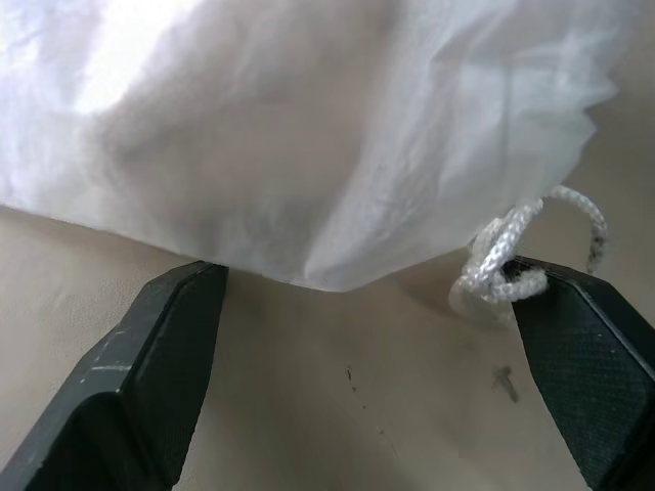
<question>I want to know how far point (429,406) is from the camera.</question>
<answer>9.4 cm</answer>
<question>the depth at point (482,271)?</question>
<answer>7.9 cm</answer>
<question>Please report the distance between the lens and point (353,359).</question>
<answer>9.6 cm</answer>
<question>What's the camera depth reading for point (513,297)?</question>
<answer>8.0 cm</answer>
<question>What's the depth to point (513,397)?</question>
<answer>9.7 cm</answer>
